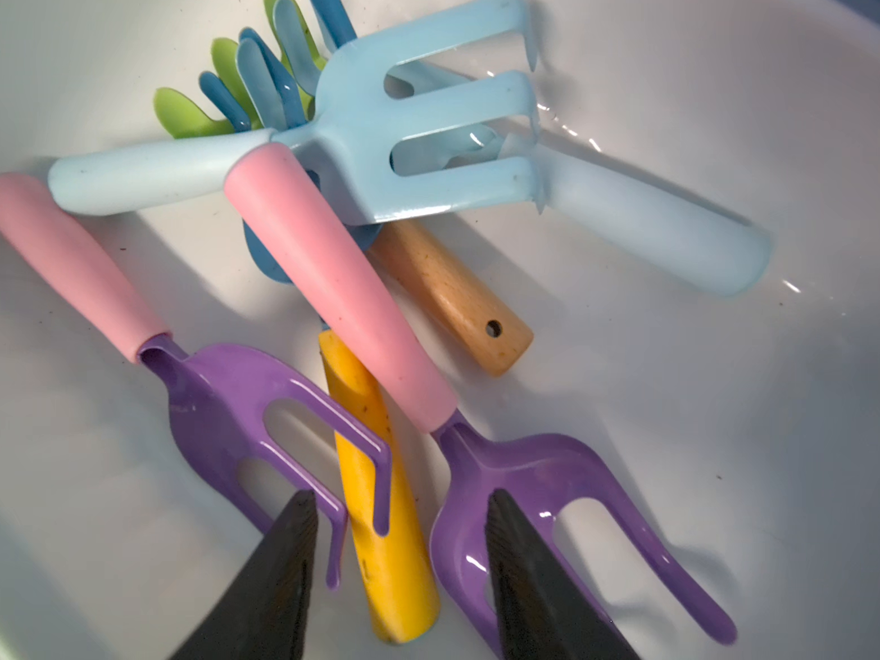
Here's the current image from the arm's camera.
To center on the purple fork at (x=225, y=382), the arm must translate left.
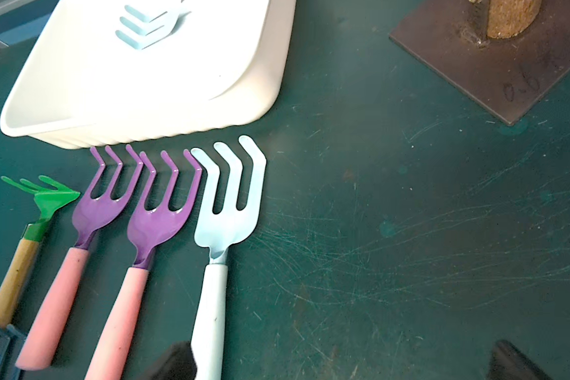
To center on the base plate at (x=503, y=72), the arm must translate right.
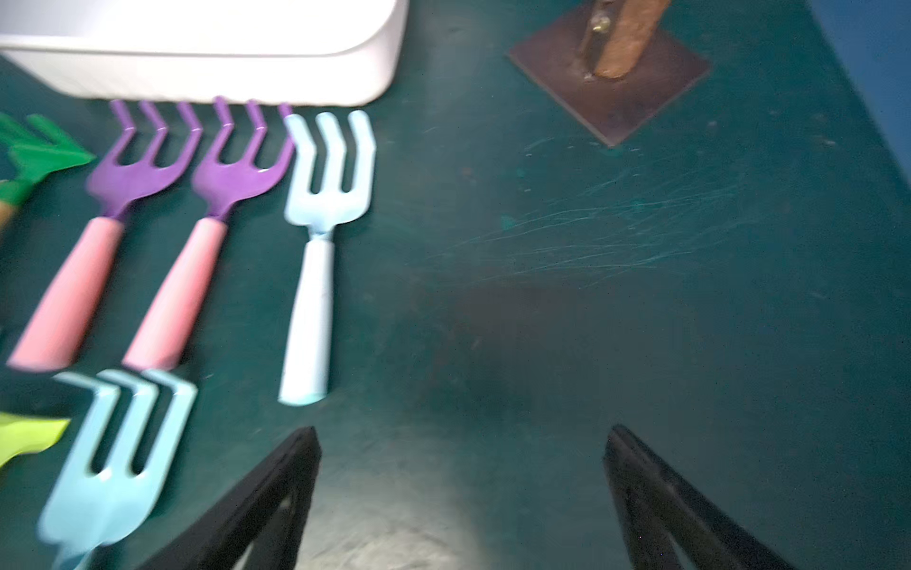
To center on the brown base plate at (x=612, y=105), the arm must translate right.
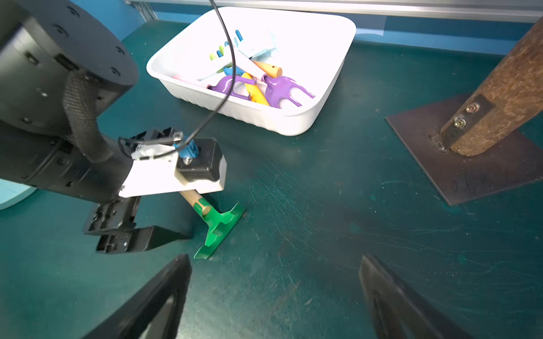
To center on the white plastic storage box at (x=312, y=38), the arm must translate right.
